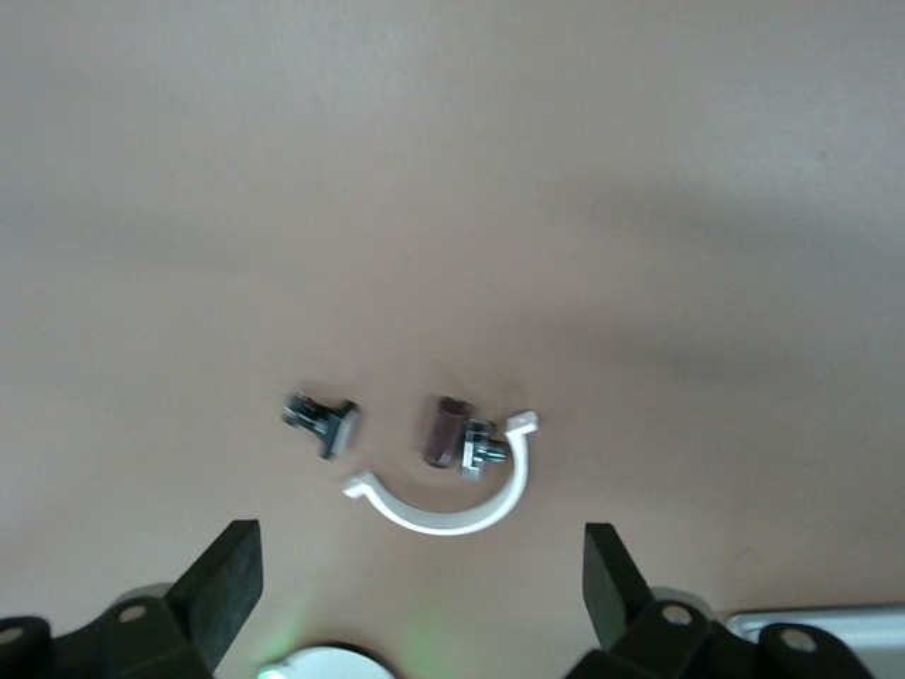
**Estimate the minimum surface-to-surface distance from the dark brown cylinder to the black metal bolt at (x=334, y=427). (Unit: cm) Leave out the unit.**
6.9

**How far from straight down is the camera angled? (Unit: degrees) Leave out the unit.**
22

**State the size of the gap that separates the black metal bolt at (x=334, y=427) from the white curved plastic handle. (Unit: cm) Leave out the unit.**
3.5

